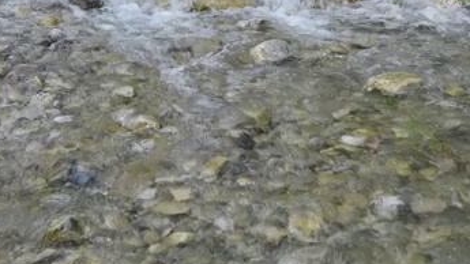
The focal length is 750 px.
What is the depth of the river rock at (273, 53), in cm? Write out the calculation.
Edge pixels: (249, 54), (290, 49)
Real span ~ 20.2 cm
Span in the image = sqrt((290 - 249)**2 + (54 - 49)**2) = 41 px
Depth = focal length * real span / span in the image = 750 * 20.2 / 41 = 369.5 cm
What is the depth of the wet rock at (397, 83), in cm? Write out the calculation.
Edge pixels: (364, 85), (422, 82)
Real span ~ 25.0 cm
Span in the image = sqrt((422 - 364)**2 + (85 - 82)**2) = 58 px
Depth = focal length * real span / span in the image = 750 * 25.0 / 58 = 323.3 cm
